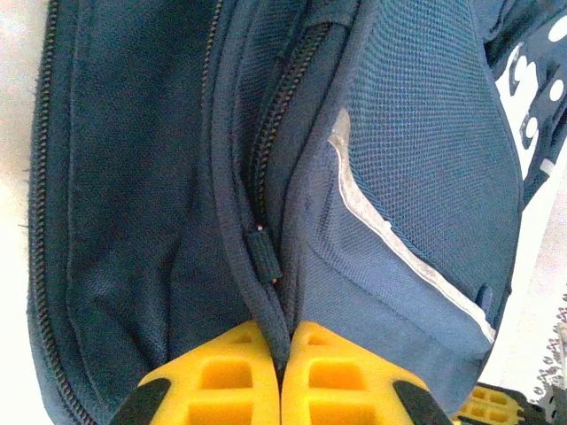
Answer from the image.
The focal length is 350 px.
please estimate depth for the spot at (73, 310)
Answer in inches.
4.0
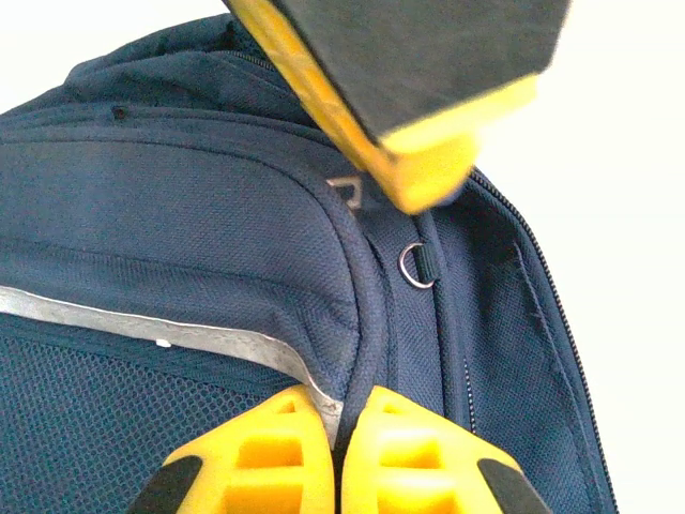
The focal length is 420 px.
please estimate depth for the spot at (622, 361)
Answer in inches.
6.1
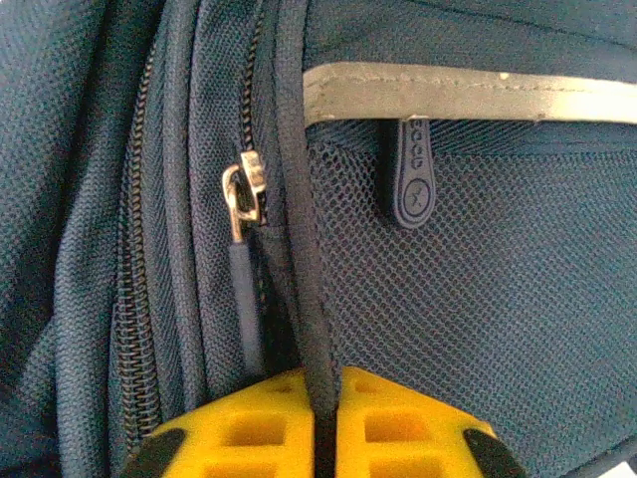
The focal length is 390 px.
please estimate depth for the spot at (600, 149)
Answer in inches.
5.3
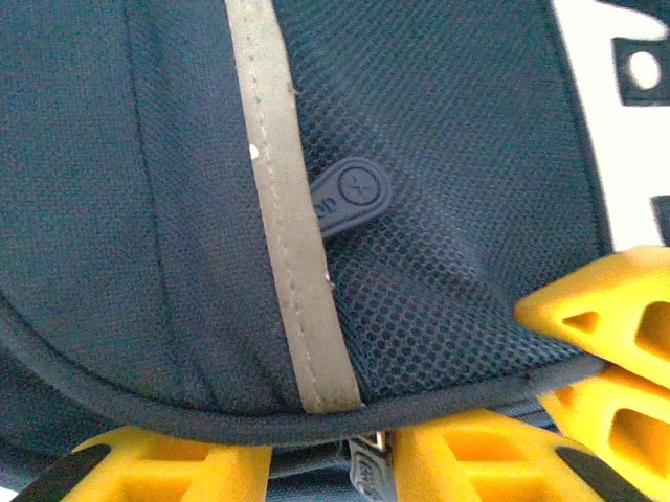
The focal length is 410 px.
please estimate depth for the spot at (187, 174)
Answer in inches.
3.0
